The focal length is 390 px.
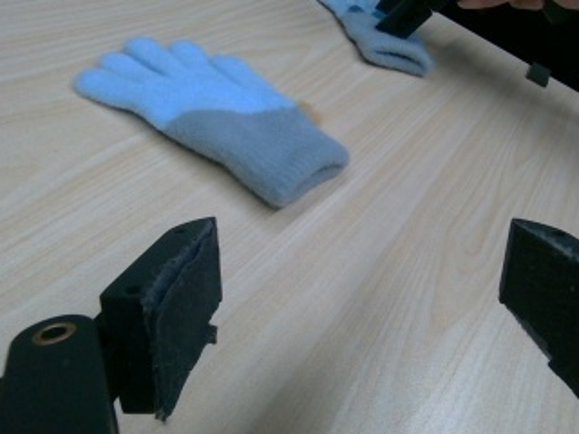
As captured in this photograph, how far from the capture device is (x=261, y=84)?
0.740 feet

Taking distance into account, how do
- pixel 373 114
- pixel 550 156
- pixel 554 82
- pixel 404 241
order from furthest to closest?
pixel 554 82, pixel 550 156, pixel 373 114, pixel 404 241

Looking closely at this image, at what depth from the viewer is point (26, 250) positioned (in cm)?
14.4

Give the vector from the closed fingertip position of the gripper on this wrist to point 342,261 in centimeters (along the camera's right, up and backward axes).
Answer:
(0.3, -1.2, -5.8)

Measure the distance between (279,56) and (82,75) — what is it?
0.394ft

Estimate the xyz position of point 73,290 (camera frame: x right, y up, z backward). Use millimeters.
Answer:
(-72, -25, -139)

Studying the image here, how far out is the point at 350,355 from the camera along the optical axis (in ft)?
0.471

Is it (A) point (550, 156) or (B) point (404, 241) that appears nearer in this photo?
(B) point (404, 241)

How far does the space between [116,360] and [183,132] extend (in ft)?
0.438

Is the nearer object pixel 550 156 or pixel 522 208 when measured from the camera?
pixel 522 208

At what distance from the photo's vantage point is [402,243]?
0.605ft

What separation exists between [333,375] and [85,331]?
0.096 meters

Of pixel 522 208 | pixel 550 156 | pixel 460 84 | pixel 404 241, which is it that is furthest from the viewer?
pixel 460 84

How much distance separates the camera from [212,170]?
0.613ft

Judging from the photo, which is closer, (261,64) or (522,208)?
(522,208)

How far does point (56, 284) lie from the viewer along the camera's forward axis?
5.47 inches

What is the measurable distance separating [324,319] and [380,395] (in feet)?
0.110

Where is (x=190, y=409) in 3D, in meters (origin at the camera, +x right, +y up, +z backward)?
(-0.030, -0.059, -0.122)

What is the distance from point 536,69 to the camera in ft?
1.195

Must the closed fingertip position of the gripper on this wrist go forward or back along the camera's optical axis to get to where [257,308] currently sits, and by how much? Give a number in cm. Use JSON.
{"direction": "forward", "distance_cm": 3.6}

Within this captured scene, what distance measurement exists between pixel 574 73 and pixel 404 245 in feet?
1.149

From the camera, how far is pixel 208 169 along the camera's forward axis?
0.614ft

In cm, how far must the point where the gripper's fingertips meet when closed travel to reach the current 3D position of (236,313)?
5.9

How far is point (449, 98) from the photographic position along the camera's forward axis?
11.33 inches

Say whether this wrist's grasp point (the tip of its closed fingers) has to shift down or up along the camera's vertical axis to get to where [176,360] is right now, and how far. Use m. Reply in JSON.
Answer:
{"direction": "down", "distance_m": 0.019}

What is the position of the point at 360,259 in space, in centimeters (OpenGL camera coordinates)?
(3.2, -1.9, -17.3)

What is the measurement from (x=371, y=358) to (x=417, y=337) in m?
0.023
